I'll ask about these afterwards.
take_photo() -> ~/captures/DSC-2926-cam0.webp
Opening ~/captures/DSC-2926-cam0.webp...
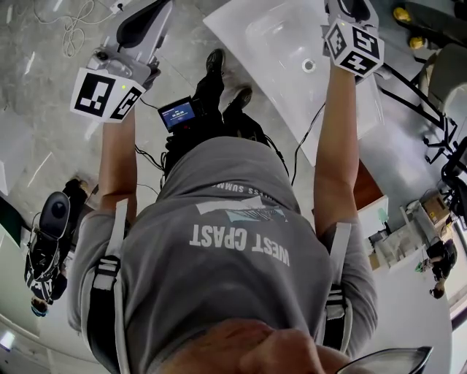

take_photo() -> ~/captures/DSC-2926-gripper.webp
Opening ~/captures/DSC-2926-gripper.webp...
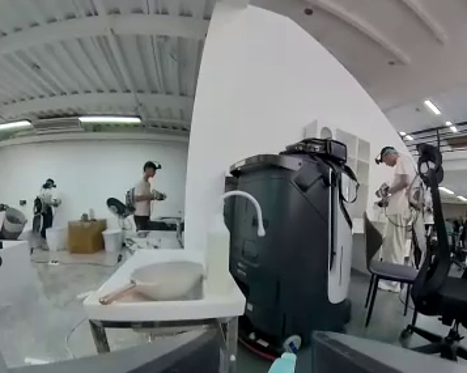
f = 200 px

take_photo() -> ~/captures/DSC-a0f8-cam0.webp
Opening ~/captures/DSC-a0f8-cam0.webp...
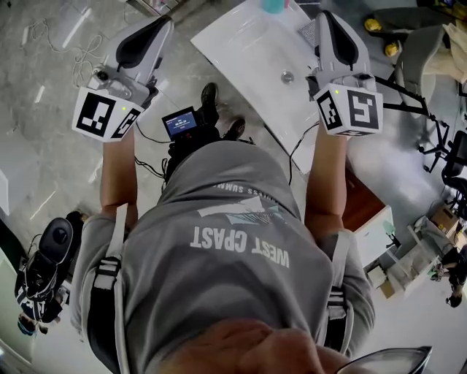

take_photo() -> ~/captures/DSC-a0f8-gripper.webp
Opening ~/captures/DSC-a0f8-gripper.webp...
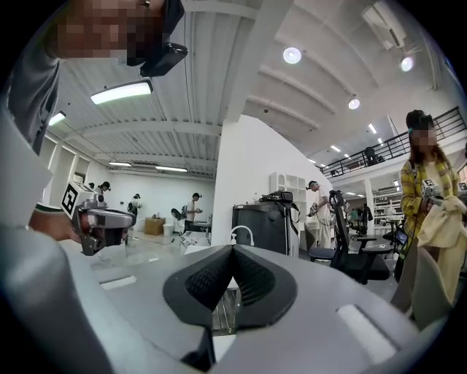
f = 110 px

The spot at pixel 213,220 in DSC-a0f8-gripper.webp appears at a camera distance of 4.4 ft.
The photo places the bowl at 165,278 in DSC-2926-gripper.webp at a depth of 2.3 ft.
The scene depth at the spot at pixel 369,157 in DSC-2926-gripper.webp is 8.0 ft.
